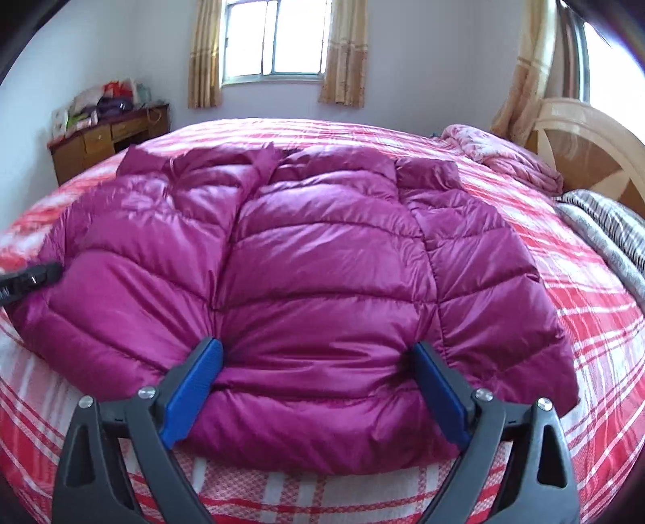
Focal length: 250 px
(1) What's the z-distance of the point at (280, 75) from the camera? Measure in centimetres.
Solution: 161.7 cm.
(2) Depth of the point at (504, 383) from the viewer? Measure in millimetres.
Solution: 81 mm.
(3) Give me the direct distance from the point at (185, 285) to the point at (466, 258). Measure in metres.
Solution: 0.150 m.
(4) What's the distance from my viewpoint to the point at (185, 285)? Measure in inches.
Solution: 4.2 in.
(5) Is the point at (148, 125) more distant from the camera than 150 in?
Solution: No.
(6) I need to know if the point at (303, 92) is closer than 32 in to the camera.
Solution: No.
